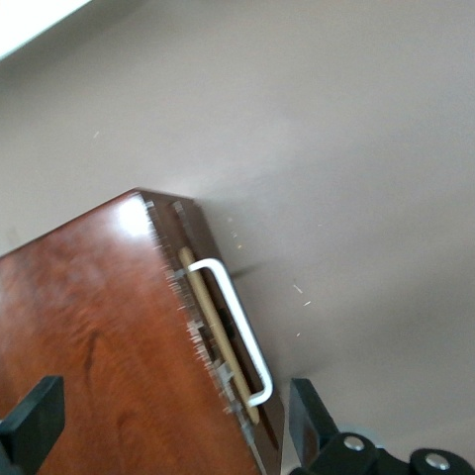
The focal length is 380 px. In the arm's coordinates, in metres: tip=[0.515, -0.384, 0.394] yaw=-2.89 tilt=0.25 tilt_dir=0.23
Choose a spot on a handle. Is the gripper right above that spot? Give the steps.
Handle: pixel (215, 266)
Going straight down, the gripper lands at: (265, 261)
Error right in the picture ≈ -0.038 m
Error up in the picture ≈ 0.015 m
Picture right, in the arm's axes = (cos(yaw), sin(yaw)) = (cos(-2.89), sin(-2.89)) = (-0.969, -0.249)
Picture up, in the arm's axes = (-sin(yaw), cos(yaw)) = (0.249, -0.969)
Move = error right × picture right + error up × picture up = -0.038 × (-0.969, -0.249) + 0.015 × (0.249, -0.969) = (0.041, -0.005) m
New position = tip + move = (0.515, -0.384) + (0.041, -0.005) = (0.556, -0.389) m
Distance to move = √(0.041² + (-0.005)²) = 0.041 m
Lined up (within 0.02 m)? 0.041 ≥ 0.02, so no
